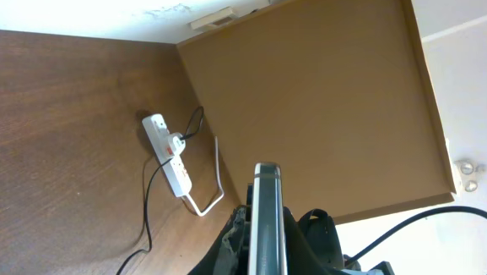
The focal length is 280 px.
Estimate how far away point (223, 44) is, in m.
0.955
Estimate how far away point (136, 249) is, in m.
0.483
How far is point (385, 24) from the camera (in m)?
0.881
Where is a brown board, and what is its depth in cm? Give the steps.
Pixel: (309, 73)
Endpoints: (288, 1), (346, 221)
Span in pixels = √((346 - 288)² + (221 - 1)²) = 228 px
True span ≈ 82.3 cm
Depth = focal length × true span / span in pixels = 280 × 82.3 / 228 = 101.1 cm
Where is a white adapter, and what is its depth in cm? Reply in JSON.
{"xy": [168, 144], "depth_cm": 61.9}
